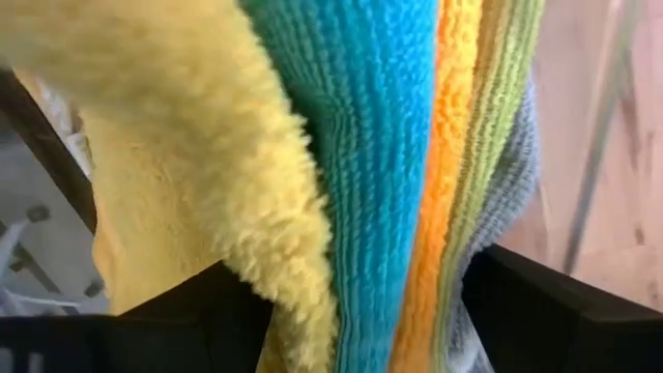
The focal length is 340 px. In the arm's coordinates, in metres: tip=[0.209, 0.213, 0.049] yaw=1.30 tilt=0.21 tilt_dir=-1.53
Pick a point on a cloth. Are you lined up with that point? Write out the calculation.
Cloth: pixel (418, 336)
Where the gripper would land: (369, 244)
Gap right in the picture ~ 0.016 m
Gap up in the picture ~ -0.005 m
Picture right, in the arm's axes = (cos(yaw), sin(yaw)) = (cos(1.30), sin(1.30)) = (0.267, 0.964)
Picture up, in the arm's axes = (-sin(yaw), cos(yaw)) = (-0.964, 0.267)
Move = gap right * picture right + gap up * picture up = 0.016 * (0.267, 0.964) + (-0.005) * (-0.964, 0.267) = (0.009, 0.014) m
Target = tip + move = (0.209, 0.213) + (0.009, 0.014) = (0.218, 0.227) m
Distance to move = sqrt(0.009**2 + 0.014**2) = 0.017 m
Lined up (within 0.02 m)? 0.017 < 0.02, so yes
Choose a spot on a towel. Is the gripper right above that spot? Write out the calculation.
Towel: pixel (208, 198)
Where the gripper would land: (369, 244)
Gap right in the picture ~ -0.029 m
Gap up in the picture ~ 0.032 m
Picture right, in the arm's axes = (cos(yaw), sin(yaw)) = (cos(1.30), sin(1.30)) = (0.267, 0.964)
Picture up, in the arm's axes = (-sin(yaw), cos(yaw)) = (-0.964, 0.267)
Move = gap right * picture right + gap up * picture up = -0.029 * (0.267, 0.964) + 0.032 * (-0.964, 0.267) = (-0.039, -0.019) m
Target = tip + move = (0.209, 0.213) + (-0.039, -0.019) = (0.170, 0.194) m
Distance to move = sqrt((-0.039)**2 + (-0.019)**2) = 0.043 m
Lined up (within 0.02 m)? 0.043 >= 0.02, so no
